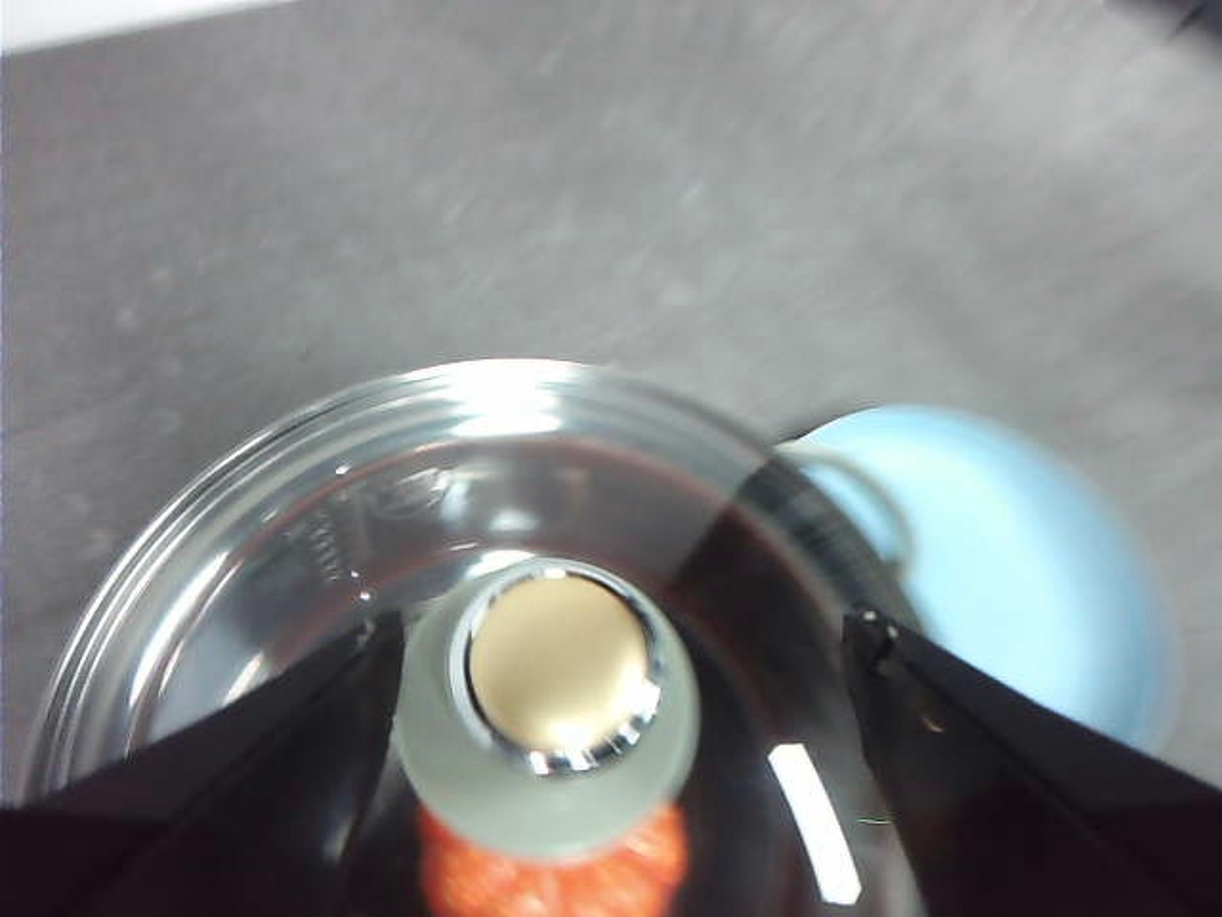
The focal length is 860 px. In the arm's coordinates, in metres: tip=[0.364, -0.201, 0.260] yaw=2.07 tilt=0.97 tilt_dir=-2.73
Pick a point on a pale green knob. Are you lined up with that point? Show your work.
Pale green knob: at (552, 698)
Spot straight below the gripper: (590, 746)
Offset right in the image ~ -0.008 m
Offset up in the image ~ 0.009 m
Image right, in the arm's axes = (cos(yaw), sin(yaw)) = (cos(2.07), sin(2.07)) = (-0.479, 0.878)
Image up, in the arm's axes = (-sin(yaw), cos(yaw)) = (-0.878, -0.479)
Move = offset right * image right + offset up * image up = -0.008 * (-0.479, 0.878) + 0.009 * (-0.878, -0.479) = (-0.004, -0.011) m
Target = tip + move = (0.364, -0.201) + (-0.004, -0.011) = (0.360, -0.212) m
Distance to move = sqrt((-0.004)**2 + (-0.011)**2) = 0.012 m
Lined up (within 0.02 m)? 0.012 < 0.02, so yes
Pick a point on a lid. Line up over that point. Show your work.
Lid: at (363, 537)
Spot straight below the gripper: (590, 746)
Offset right in the image ~ -0.066 m
Offset up in the image ~ 0.081 m
Image right, in the arm's axes = (cos(yaw), sin(yaw)) = (cos(2.07), sin(2.07)) = (-0.479, 0.878)
Image up, in the arm's axes = (-sin(yaw), cos(yaw)) = (-0.878, -0.479)
Move = offset right * image right + offset up * image up = -0.066 * (-0.479, 0.878) + 0.081 * (-0.878, -0.479) = (-0.040, -0.097) m
Target = tip + move = (0.364, -0.201) + (-0.040, -0.097) = (0.324, -0.298) m
Distance to move = sqrt((-0.040)**2 + (-0.097)**2) = 0.105 m
Lined up before the move (within 0.02 m)? 0.105 >= 0.02, so no
